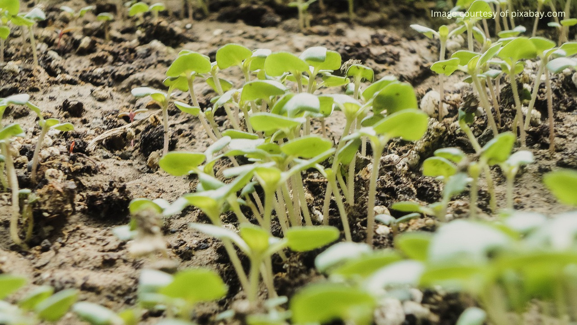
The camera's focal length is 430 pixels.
Which has the larger depth value, the seedling at (x=269, y=247) or the spot at pixel (x=415, y=274)?
(A) the spot at pixel (x=415, y=274)
(B) the seedling at (x=269, y=247)
(B) the seedling at (x=269, y=247)
So how far is the green leaf at (x=366, y=264) from the sprout at (x=41, y=137)?
(A) 2.4 inches
(B) 3.4 inches
(C) 4.8 inches
(D) 6.7 inches
(D) 6.7 inches
what is distance of the green leaf at (x=366, y=264) to the camera
(A) 3.7 inches
(B) 1.4 inches
(C) 0.9 inches
(D) 2.3 inches
(A) 3.7 inches
Tell me the distance between the camera and the sprout at (x=41, y=137).
(A) 7.8 inches
(B) 4.6 inches
(A) 7.8 inches
How distant is the spot at pixel (x=313, y=183) from the seedling at (x=269, y=247)?
(A) 1.8 inches
(B) 3.4 inches
(C) 1.0 inches
(B) 3.4 inches
What's the distance to the spot at pixel (x=313, y=183) from the camera position?
(A) 72.5 inches
(B) 8.2 inches
(C) 16.9 inches
(D) 35.0 inches
(B) 8.2 inches
Distance from camera to the spot at pixel (x=38, y=216): does it exceed 3.6 inches?
(A) Yes
(B) No
(A) Yes
How far off is the spot at pixel (x=75, y=223) from whoever took this picture?
(A) 7.5 inches
(B) 13.4 inches
(A) 7.5 inches
